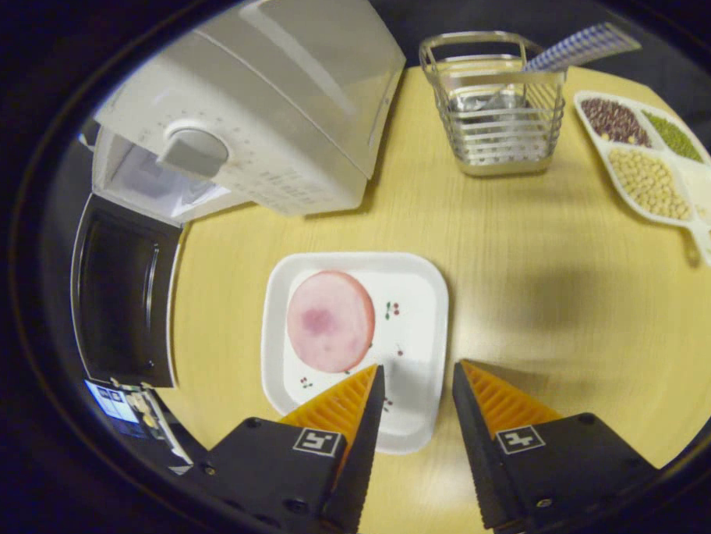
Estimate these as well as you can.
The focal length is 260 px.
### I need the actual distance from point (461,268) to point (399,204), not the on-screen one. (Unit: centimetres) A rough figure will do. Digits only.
9

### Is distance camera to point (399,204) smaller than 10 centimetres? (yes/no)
no

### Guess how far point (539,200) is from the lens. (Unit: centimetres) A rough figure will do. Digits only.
17

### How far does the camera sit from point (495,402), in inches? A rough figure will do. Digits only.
3

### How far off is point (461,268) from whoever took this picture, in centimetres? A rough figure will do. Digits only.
19

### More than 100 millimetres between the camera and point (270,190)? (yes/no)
yes

